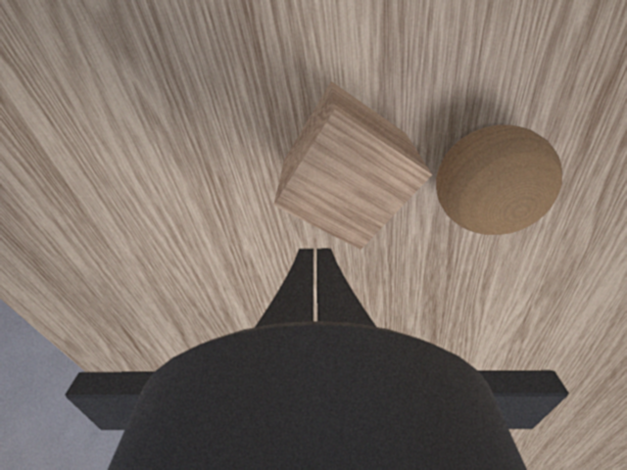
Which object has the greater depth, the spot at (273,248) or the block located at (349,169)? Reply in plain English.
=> Between the spot at (273,248) and the block located at (349,169), the greater distance from the camera belongs to the spot at (273,248).
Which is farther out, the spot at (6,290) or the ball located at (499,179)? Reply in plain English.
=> Of the spot at (6,290) and the ball located at (499,179), the one with the larger depth is the spot at (6,290).
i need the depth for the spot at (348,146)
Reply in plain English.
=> The camera sees the spot at (348,146) at a depth of 12.7 centimeters.
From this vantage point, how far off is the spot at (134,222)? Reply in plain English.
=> The spot at (134,222) sits 21.9 centimeters from the camera.
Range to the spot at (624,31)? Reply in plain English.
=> The range from the camera to the spot at (624,31) is 14.4 centimeters.
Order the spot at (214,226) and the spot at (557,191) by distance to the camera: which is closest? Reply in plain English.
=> In the depth comparison of the spot at (214,226) and the spot at (557,191), the closer one is the spot at (557,191).
